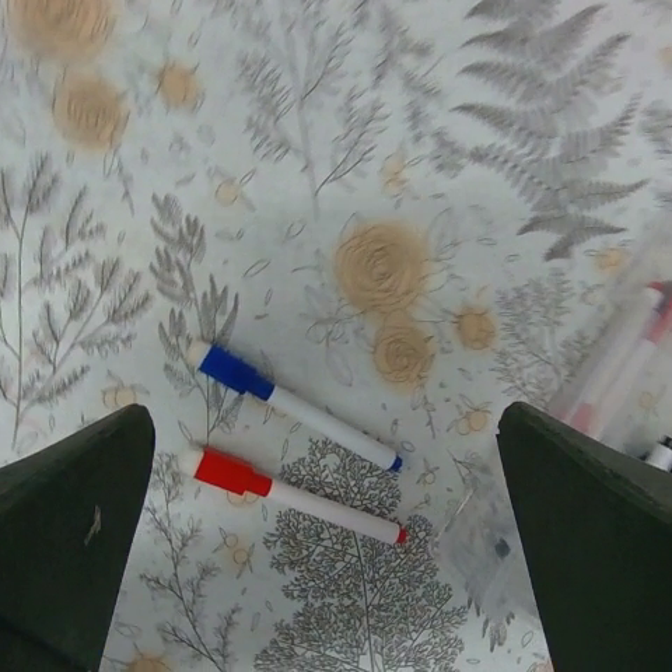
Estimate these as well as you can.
To keep clear of the red-capped marker at pixel (220,469), which way should the gripper head, left or right, from the camera's view?
Answer:
Right
Annotating this image, I draw a line starting at the gripper and ending at the red-capped marker at pixel (220,469). Does it head right or left?
Answer:
Left
Discarding the one that sits lower in the picture, which of the red-capped marker at pixel (220,469) or the blue marker at pixel (212,360) is kept?
Answer:
The blue marker
In the camera image, with column numbers increasing leftward, does the blue marker at pixel (212,360) have a smaller or larger column number than the gripper?
Answer:
Larger
